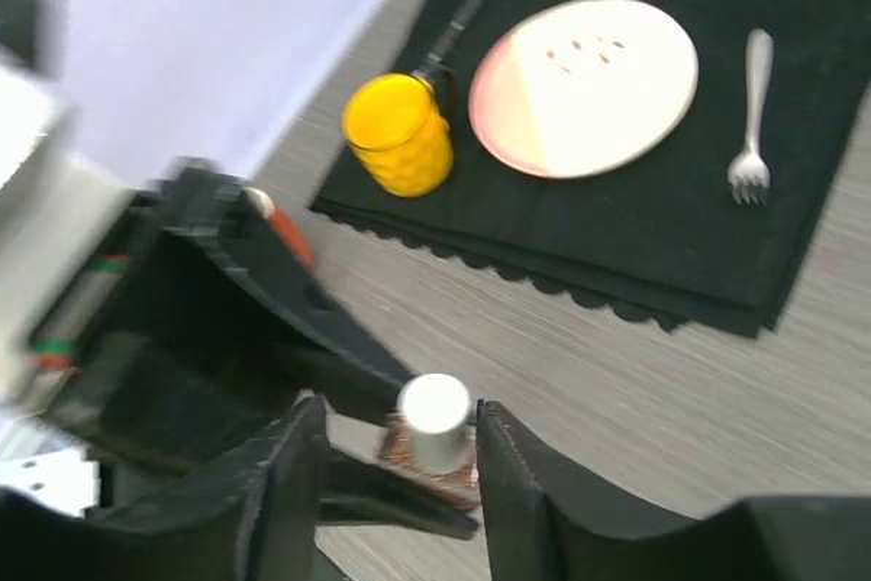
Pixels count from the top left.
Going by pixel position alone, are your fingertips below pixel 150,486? No.
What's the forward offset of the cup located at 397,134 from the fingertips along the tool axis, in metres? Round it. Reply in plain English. The remaining forward travel before the fingers are even with the cup located at 397,134 is 0.40 metres.
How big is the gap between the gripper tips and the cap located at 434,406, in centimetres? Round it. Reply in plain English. The distance from the fingertips to the cap located at 434,406 is 2 centimetres.
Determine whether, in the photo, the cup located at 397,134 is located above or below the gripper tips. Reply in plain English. The cup located at 397,134 appears above the gripper tips in the photo.
